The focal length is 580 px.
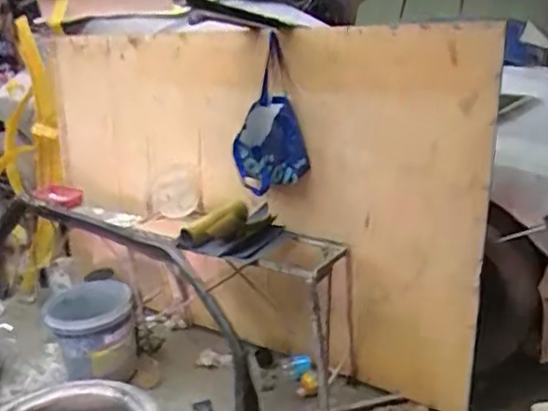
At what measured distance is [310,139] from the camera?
1.946 meters

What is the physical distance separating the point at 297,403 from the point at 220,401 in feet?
0.877

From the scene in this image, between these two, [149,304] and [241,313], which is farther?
[149,304]

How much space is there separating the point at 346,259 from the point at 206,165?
0.627m

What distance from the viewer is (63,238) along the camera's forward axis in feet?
8.415

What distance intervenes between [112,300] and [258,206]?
28.07 inches

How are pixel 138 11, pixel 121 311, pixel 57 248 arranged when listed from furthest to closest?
pixel 57 248
pixel 138 11
pixel 121 311

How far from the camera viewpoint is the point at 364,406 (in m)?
1.931

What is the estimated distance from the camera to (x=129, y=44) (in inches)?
86.77

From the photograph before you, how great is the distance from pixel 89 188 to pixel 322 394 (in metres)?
1.238

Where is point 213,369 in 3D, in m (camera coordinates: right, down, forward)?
(-0.219, 0.595, 2.098)

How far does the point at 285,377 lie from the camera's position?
6.716 ft

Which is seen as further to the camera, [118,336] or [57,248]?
[57,248]

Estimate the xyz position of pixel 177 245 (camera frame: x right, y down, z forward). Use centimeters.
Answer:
(-30.7, 12.6, 183.8)

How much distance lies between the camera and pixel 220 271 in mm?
1956

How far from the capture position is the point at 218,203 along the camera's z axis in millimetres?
2058

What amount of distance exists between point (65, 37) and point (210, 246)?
4.259ft

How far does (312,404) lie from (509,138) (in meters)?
1.119

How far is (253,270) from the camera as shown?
1.904 metres

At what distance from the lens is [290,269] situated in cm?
157.3

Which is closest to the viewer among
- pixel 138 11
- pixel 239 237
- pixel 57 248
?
pixel 239 237

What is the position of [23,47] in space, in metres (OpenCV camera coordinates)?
(-1.130, -0.712, 2.613)

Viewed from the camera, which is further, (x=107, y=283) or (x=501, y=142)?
(x=107, y=283)
